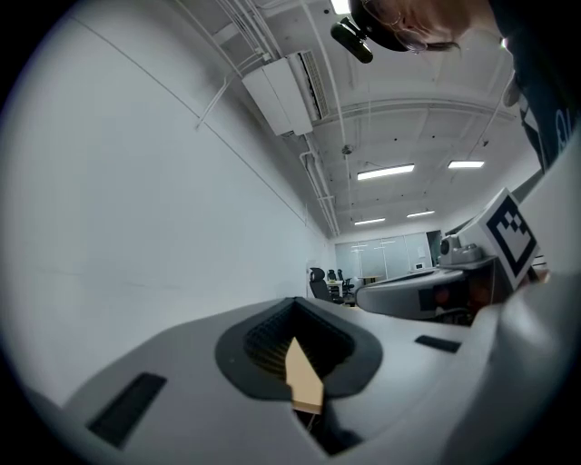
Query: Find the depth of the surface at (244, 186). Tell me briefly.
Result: Estimated at 1.19 meters.
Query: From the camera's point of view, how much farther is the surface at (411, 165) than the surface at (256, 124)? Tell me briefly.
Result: by 0.30 meters
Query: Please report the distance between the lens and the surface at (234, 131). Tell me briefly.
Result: Looks like 1.10 meters.
